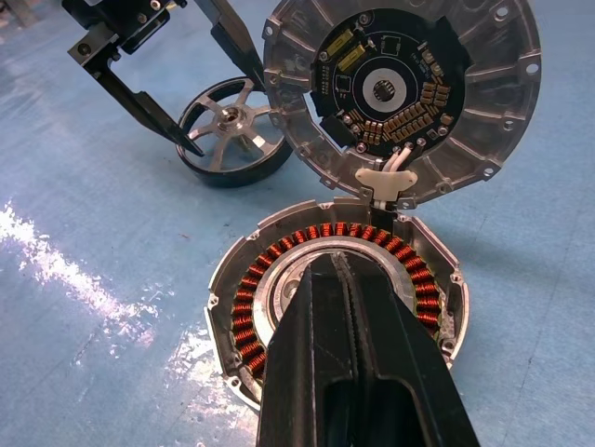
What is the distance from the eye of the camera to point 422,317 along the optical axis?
13.3cm

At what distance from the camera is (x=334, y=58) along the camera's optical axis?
0.438 ft

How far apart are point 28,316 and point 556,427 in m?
0.259

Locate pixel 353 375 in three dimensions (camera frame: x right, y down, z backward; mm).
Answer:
(10, 25, -61)

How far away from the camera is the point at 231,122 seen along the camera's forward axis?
0.249 meters

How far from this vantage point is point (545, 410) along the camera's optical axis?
13.0 centimetres

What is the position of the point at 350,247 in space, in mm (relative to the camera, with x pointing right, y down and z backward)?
(24, 10, -156)

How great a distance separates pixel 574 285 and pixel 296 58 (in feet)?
0.499

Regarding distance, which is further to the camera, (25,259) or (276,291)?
(25,259)

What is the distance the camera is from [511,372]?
14.0cm

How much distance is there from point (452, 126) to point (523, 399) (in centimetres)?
10.3

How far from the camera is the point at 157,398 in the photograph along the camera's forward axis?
161 millimetres

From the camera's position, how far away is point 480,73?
113 mm

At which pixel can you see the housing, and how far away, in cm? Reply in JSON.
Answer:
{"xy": [338, 311], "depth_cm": 7.1}

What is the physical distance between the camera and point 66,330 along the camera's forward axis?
0.197 meters

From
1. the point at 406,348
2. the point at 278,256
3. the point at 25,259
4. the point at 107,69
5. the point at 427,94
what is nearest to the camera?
the point at 406,348

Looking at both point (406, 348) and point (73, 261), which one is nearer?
point (406, 348)
